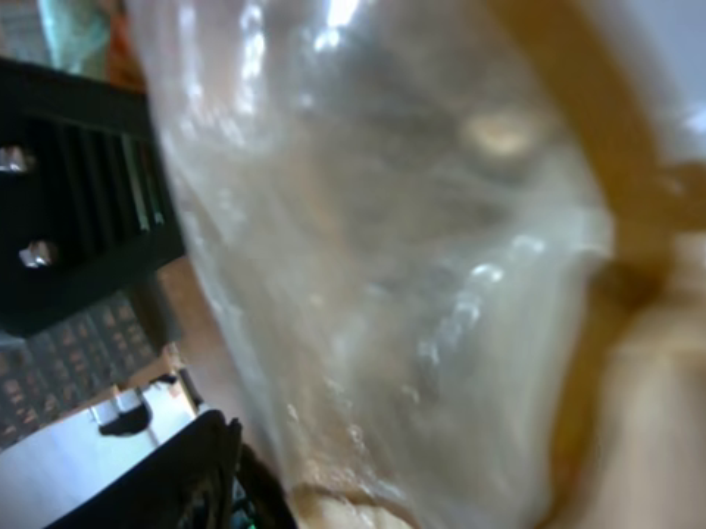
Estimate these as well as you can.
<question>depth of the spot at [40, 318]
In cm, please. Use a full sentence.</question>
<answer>The image puts the spot at [40, 318] at a depth of 11.2 centimeters.</answer>
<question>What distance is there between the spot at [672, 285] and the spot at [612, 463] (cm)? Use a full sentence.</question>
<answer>Taking depth into account, the spot at [672, 285] and the spot at [612, 463] are 2.7 centimeters apart.</answer>
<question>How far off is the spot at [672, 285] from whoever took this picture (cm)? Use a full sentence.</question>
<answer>The depth at the spot at [672, 285] is 5.6 centimeters.</answer>
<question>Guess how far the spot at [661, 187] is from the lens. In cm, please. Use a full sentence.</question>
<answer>From the viewpoint of this photo, the spot at [661, 187] is 5.4 centimeters away.</answer>
